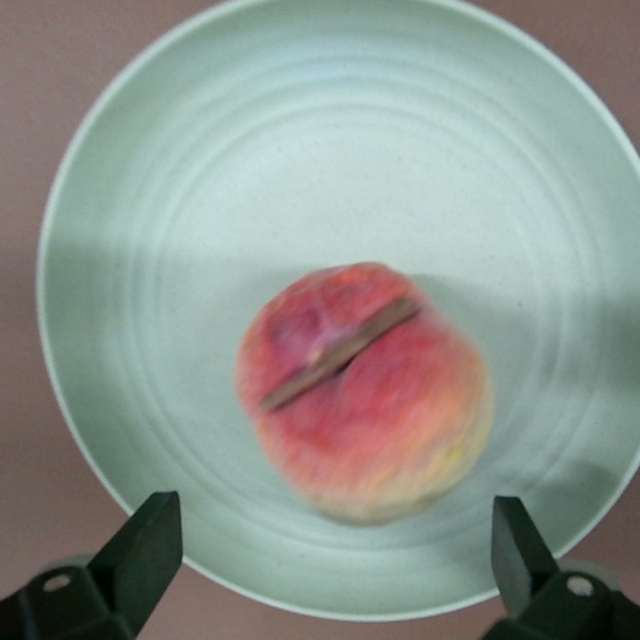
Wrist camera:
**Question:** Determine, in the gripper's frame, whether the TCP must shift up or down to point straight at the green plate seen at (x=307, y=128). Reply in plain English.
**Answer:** To aim directly at the green plate seen at (x=307, y=128), the end effector must shift, in its own frame, up.

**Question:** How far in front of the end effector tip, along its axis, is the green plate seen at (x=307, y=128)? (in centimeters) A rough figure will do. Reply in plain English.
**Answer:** The forward offset of the green plate seen at (x=307, y=128) from the gripper's fingertips along the gripper's pointing direction is 5 centimeters.

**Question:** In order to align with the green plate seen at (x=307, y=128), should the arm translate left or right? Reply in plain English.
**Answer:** To reach the green plate seen at (x=307, y=128), the hand has to go left.

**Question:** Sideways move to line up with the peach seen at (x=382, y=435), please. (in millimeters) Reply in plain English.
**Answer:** The left/right gap between the gripper fingers and the peach seen at (x=382, y=435) measures 13 millimeters right.

